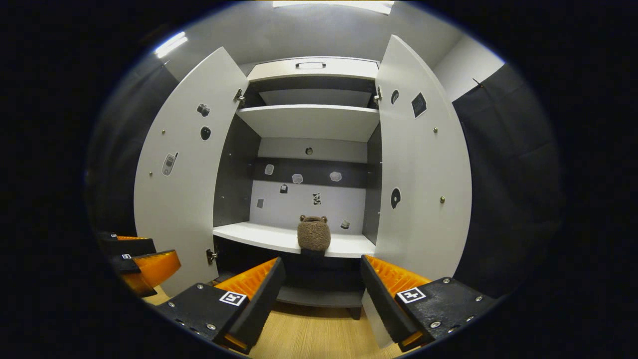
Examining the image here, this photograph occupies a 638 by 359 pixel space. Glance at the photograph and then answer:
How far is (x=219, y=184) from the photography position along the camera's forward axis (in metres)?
0.431

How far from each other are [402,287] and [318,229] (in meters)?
0.266

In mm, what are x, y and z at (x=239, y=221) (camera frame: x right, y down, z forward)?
(-329, 177, 576)

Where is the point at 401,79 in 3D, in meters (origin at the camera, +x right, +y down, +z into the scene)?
(0.172, -0.247, 0.230)

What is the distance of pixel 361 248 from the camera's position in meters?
0.416

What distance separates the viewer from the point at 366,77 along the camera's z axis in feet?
1.400

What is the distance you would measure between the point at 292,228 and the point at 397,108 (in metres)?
0.625

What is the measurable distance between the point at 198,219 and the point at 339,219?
54.0 cm

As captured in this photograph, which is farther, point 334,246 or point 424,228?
point 334,246

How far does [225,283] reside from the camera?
0.078 m

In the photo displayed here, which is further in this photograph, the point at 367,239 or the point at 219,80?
the point at 367,239

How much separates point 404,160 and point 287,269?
24.10 inches

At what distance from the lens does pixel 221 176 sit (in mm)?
437

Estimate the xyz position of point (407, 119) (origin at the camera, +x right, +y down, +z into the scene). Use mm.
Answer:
(162, -133, 239)

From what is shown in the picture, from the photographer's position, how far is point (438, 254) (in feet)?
0.422

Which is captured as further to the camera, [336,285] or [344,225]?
[344,225]

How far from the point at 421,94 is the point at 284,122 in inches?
18.90

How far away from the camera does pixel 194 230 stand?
309 mm

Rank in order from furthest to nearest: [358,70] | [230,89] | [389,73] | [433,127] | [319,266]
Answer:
1. [319,266]
2. [358,70]
3. [230,89]
4. [389,73]
5. [433,127]

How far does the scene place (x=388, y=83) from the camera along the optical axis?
31.1cm

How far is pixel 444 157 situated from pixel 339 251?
0.344 m

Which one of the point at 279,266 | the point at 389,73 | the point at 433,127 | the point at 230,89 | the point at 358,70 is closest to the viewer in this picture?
the point at 279,266

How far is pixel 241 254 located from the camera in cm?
58.5
